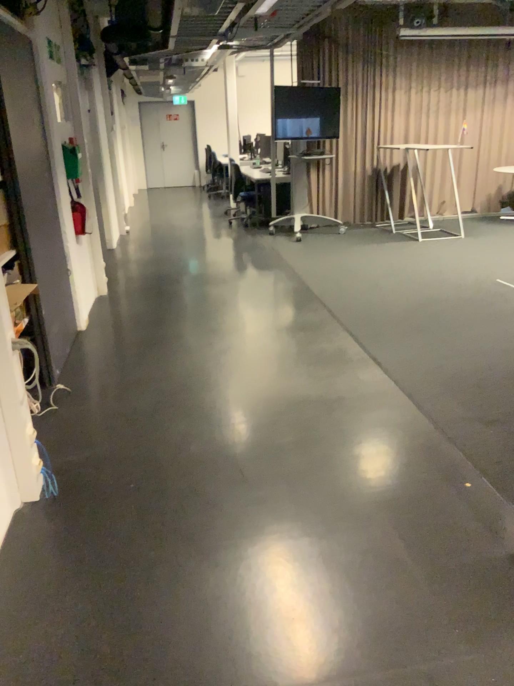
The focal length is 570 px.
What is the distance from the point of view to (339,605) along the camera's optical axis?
72.9 inches

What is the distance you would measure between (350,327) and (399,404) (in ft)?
4.18

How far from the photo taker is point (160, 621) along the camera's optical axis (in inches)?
71.5

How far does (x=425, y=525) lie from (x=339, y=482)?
42 centimetres

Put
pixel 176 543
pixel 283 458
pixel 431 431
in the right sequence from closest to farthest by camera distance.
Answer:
pixel 176 543 < pixel 283 458 < pixel 431 431

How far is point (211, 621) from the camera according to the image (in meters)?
1.81

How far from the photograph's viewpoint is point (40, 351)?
2875 millimetres

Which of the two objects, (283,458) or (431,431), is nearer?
(283,458)

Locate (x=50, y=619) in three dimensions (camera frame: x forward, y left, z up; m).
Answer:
(1.84, 0.66, -0.91)

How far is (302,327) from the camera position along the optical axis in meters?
4.36

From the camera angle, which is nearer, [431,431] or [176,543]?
[176,543]

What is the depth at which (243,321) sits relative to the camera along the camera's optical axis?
14.8 feet

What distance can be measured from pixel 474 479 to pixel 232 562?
43.9 inches

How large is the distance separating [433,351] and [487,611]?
7.27ft

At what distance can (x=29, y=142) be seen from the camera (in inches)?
130

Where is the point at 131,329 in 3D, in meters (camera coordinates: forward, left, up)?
(4.43, 0.96, 0.05)

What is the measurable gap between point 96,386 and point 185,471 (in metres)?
1.13

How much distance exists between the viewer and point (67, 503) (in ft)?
7.89

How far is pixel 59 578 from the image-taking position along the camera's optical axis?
6.57 feet

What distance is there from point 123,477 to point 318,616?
1.13m

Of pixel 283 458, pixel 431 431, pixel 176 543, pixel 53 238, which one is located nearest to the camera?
pixel 176 543

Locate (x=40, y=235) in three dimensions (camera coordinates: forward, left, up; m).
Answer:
(3.48, 1.31, 0.61)

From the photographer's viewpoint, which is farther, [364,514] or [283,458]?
[283,458]
